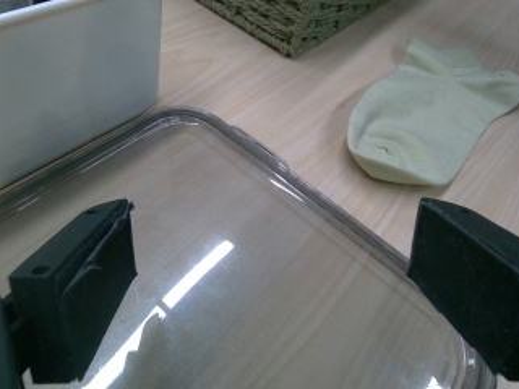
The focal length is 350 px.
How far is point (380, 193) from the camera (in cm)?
19.5
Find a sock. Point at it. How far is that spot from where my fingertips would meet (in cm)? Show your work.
Where the fingertips would meet: pixel (270, 214), depth ≈ 11.2 cm
Sock: pixel (425, 111), depth ≈ 24.4 cm
Ahead = object depth - fingertip depth = 24.4 - 11.2 = 13.2 cm
Right of the fingertips ≈ 12.1 cm
Down from the fingertips ≈ -6.5 cm
Total distance = √(ahead² + right² + down²) = √(13.2² + 12.1² + (-6.5)²) = 19.0 cm
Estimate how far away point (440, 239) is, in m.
0.08
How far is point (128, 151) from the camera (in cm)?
18.3
